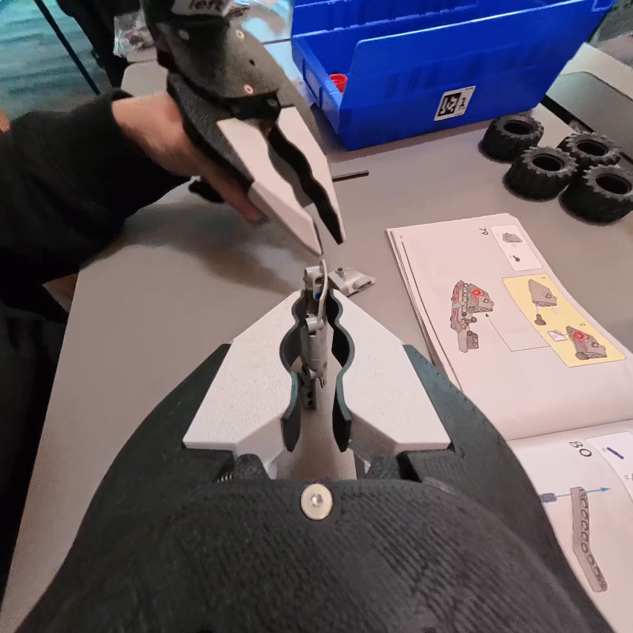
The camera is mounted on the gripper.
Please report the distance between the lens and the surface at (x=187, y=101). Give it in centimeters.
Depth: 15.6 centimeters.
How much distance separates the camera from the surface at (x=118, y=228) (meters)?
The depth is 0.269 meters.
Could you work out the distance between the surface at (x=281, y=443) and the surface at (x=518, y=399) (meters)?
Somewhere around 0.176 meters.
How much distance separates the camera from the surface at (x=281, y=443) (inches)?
Depth: 2.9 inches.
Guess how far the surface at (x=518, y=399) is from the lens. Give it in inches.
About 6.9 inches from the camera.
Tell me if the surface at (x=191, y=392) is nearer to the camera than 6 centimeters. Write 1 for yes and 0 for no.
0
